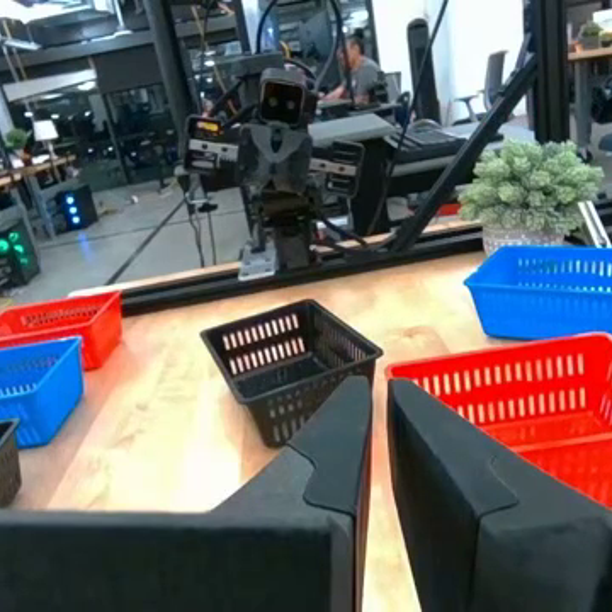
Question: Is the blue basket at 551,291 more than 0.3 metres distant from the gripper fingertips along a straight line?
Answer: yes

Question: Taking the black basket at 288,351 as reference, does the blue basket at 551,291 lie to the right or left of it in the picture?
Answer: right

